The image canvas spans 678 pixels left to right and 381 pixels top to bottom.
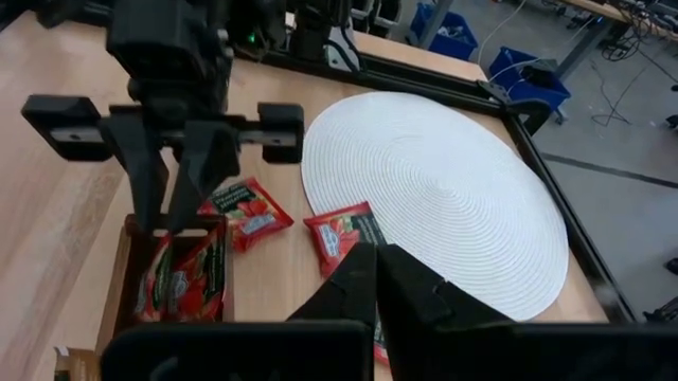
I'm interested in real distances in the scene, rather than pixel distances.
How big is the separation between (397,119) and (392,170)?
11.1cm

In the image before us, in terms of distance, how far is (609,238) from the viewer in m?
1.90

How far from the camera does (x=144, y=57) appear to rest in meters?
0.21

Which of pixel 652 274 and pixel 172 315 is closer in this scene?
pixel 172 315

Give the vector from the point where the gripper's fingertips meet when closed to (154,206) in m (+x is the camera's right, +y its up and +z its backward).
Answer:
(-0.132, 0.009, -0.111)

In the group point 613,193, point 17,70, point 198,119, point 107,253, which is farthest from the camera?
point 613,193

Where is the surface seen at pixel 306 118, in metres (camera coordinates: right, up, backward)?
(-0.046, 0.098, -0.456)

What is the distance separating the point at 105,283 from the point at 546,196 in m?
0.54

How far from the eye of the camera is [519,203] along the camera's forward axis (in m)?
0.47

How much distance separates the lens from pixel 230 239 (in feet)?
0.82

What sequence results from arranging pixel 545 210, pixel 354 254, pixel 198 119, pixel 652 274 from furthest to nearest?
pixel 652 274 > pixel 545 210 > pixel 198 119 > pixel 354 254

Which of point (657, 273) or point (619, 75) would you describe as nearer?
point (657, 273)

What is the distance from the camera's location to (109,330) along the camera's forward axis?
202mm

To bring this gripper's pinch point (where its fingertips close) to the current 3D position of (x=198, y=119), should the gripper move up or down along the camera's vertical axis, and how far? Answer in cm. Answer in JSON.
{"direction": "up", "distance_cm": 7.1}

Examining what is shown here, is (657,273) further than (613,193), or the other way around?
(613,193)

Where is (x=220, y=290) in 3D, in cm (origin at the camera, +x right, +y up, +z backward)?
(-7.6, -6.3, -21.6)

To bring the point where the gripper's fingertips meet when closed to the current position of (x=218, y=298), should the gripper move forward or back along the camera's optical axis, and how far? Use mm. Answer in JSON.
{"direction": "forward", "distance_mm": 105}

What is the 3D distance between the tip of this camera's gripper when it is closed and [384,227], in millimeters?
269

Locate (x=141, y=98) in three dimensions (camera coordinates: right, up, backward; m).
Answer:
(-0.137, 0.064, -0.232)

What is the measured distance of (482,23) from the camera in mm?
3242

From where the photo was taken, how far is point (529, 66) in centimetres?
259.2

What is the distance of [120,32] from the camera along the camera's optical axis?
0.640 ft

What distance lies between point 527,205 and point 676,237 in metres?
2.46

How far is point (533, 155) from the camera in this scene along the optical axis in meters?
0.54

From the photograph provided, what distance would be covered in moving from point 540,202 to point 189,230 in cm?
45.4

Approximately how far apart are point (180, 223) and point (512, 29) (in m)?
4.03

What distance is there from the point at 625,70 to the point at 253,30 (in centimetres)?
489.7
